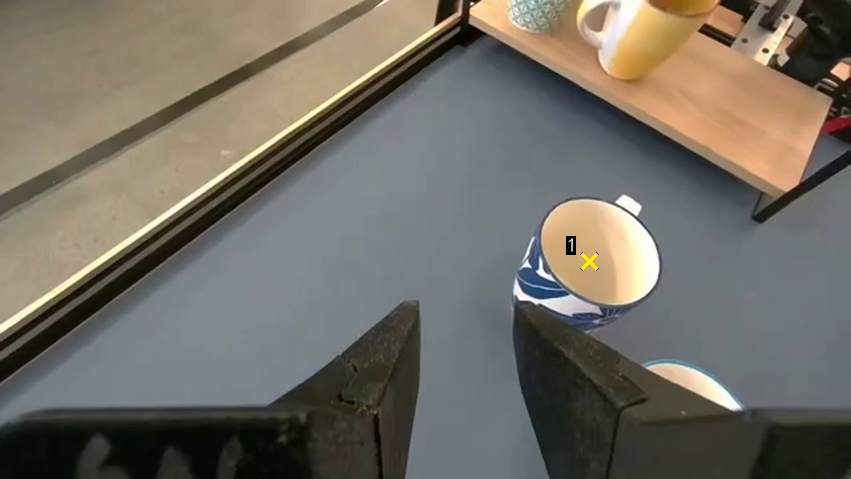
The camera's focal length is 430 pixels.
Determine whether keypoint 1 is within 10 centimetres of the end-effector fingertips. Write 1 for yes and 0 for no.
0

